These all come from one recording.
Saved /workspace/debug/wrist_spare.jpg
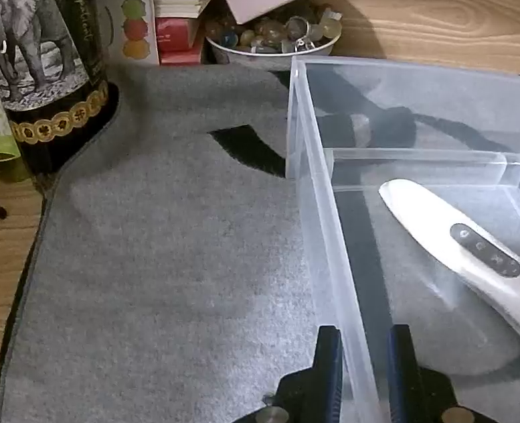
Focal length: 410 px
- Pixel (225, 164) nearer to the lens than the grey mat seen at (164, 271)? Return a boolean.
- false
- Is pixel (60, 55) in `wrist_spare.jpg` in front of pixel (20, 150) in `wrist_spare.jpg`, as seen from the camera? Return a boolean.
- true
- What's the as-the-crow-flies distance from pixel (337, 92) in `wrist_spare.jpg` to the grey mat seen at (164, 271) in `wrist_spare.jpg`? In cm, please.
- The distance is about 12.3 cm.
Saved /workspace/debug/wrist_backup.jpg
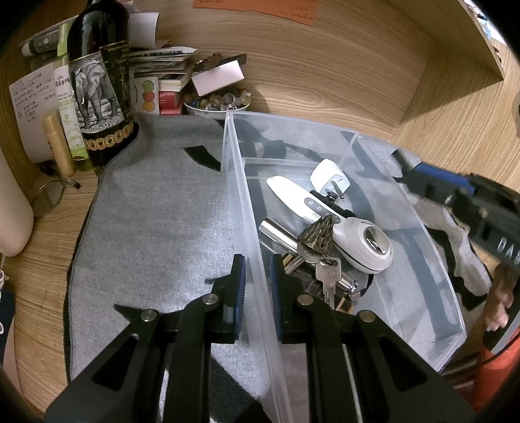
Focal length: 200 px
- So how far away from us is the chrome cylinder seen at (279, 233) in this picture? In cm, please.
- Around 17.4 cm.
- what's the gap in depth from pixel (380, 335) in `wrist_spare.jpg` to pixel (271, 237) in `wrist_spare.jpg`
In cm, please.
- By about 4.0 cm.
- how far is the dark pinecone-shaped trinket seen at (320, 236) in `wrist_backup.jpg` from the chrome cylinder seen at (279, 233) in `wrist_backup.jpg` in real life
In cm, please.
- ~3.6 cm
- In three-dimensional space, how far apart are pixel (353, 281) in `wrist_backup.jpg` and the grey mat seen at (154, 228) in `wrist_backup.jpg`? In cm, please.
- Around 18.3 cm, point to point.
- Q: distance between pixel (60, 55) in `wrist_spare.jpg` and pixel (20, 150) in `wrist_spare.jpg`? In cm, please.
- Approximately 6.7 cm.
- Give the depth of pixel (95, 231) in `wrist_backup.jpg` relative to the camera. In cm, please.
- 14.8 cm or so.
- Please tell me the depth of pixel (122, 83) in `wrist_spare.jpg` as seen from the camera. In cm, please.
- The camera is 25.5 cm from pixel (122, 83) in `wrist_spare.jpg`.
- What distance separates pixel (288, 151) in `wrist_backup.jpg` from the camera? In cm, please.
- Its depth is about 22.4 cm.
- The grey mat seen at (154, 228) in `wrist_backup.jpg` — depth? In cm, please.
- Roughly 16.7 cm.
